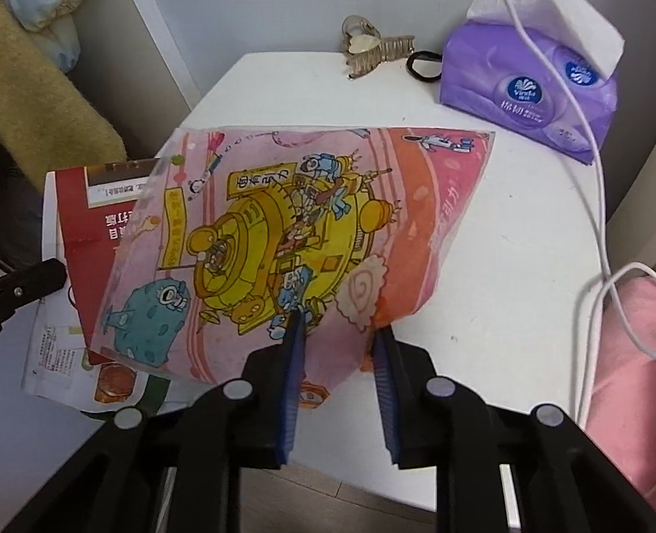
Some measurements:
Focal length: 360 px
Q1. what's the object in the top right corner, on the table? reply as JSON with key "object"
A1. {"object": "purple pack of tissues"}

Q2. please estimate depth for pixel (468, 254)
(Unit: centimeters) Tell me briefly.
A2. 20.7 centimeters.

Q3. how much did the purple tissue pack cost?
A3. The photo doesn't show what the tissue pack cost.

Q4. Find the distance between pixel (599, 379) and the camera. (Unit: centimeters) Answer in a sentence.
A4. Pixel (599, 379) sits about 19.5 centimeters away.

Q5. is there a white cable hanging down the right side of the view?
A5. Yes, a white cable runs down the right side.

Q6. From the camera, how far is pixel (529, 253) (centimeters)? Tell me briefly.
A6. Roughly 19.8 centimeters.

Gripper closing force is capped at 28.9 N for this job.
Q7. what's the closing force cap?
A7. 28.9 N

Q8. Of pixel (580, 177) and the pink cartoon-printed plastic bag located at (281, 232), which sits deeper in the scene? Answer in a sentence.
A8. It's pixel (580, 177).

